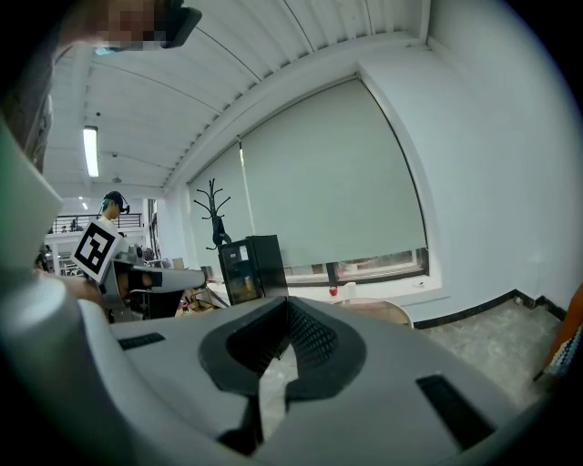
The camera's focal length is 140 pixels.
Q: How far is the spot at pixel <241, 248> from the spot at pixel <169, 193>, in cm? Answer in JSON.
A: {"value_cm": 329.2}
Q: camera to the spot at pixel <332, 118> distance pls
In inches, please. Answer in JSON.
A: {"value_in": 45.2}
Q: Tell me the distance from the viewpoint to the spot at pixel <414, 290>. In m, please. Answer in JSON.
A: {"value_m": 0.812}
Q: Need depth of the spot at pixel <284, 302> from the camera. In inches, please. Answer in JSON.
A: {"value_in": 3.9}
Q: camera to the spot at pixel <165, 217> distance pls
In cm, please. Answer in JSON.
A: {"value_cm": 290.6}
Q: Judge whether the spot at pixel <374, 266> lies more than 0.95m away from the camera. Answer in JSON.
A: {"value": true}
